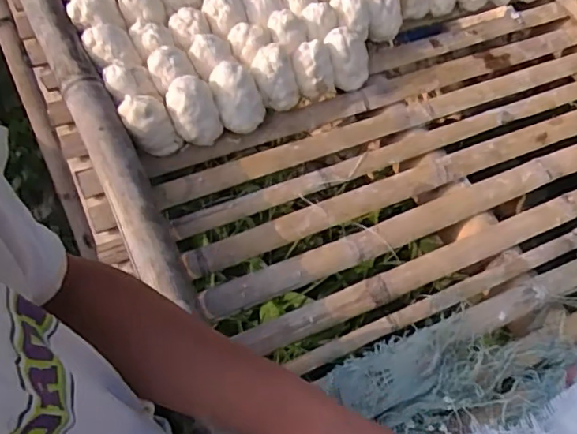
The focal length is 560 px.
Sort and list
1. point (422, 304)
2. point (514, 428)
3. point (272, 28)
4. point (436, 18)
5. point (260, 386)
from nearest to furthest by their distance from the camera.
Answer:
1. point (260, 386)
2. point (514, 428)
3. point (422, 304)
4. point (272, 28)
5. point (436, 18)

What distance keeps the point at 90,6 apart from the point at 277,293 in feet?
1.624

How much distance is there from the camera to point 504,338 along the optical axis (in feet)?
2.459

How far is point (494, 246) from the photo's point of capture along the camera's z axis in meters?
0.819

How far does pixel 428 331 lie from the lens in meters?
0.711

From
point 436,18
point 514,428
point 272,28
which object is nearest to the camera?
point 514,428

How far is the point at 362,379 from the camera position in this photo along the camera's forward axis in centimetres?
67.8

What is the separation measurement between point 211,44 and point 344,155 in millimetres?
260

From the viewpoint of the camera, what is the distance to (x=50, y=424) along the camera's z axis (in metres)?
0.282

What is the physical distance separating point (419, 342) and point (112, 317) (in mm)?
424

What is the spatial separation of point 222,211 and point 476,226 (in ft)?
1.235

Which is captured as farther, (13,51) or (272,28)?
(13,51)

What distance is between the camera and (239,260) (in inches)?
29.53

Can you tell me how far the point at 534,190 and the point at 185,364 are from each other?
2.215 feet

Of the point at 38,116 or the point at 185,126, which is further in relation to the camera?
the point at 38,116

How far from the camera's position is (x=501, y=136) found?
909 millimetres

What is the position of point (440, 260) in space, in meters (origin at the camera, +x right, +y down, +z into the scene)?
(0.216, 0.062, 0.793)

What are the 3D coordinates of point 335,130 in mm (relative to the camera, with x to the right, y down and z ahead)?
(73, -136, 874)

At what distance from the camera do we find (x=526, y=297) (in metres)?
0.775

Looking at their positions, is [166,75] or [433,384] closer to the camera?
[433,384]

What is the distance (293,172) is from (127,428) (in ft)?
1.654

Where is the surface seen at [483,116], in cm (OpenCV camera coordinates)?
(32.7, -16.9, 93.1)

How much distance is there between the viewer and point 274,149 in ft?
2.744
